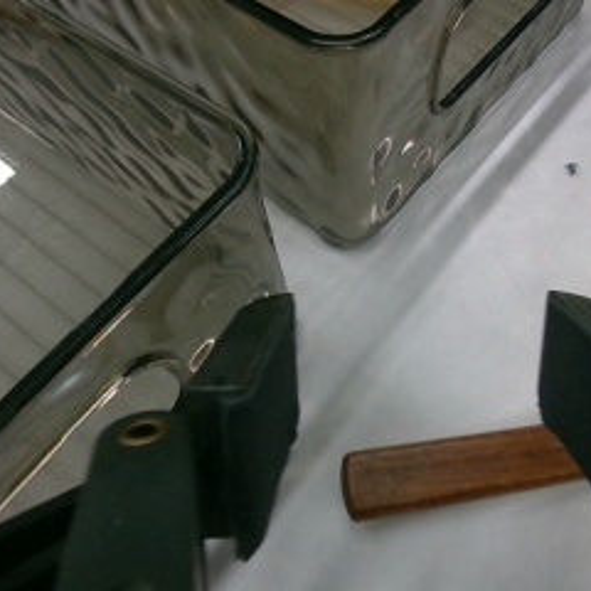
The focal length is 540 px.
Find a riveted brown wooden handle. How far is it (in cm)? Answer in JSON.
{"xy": [414, 476], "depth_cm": 12.8}
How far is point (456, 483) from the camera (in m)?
0.13
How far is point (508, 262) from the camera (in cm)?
16.4
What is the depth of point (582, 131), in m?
0.19
